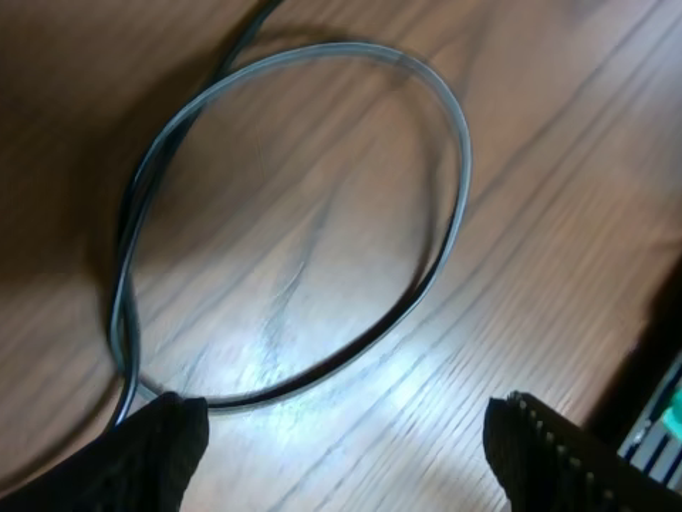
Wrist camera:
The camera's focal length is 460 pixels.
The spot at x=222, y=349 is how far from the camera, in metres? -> approx. 0.178 metres
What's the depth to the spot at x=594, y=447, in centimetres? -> approx. 6.9 centimetres
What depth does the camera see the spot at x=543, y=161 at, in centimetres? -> approx. 22.6 centimetres
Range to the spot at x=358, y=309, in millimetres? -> approx. 197 millimetres
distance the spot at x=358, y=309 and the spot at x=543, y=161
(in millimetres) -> approx. 119 millimetres
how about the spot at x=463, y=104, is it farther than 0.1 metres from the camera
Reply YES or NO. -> YES
